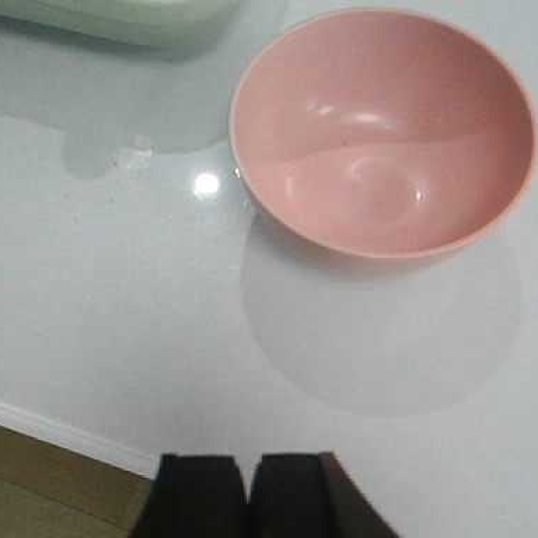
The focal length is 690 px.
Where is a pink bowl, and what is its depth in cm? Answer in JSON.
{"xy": [384, 132], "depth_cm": 35.2}
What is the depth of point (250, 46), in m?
0.41
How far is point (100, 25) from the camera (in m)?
0.36
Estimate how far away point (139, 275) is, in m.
0.35
